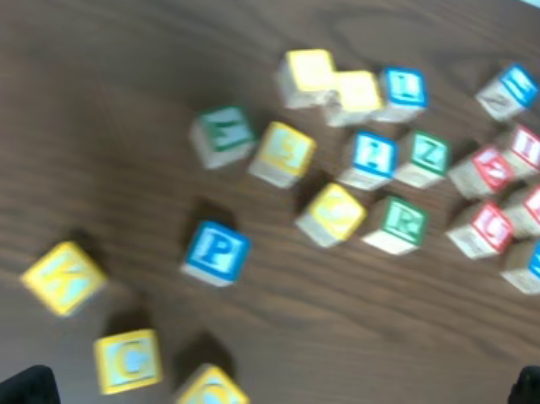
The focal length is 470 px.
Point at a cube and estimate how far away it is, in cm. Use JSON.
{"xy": [64, 278], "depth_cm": 25.6}
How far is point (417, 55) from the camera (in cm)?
41.0
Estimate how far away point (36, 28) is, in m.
0.313
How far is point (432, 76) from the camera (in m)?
0.410
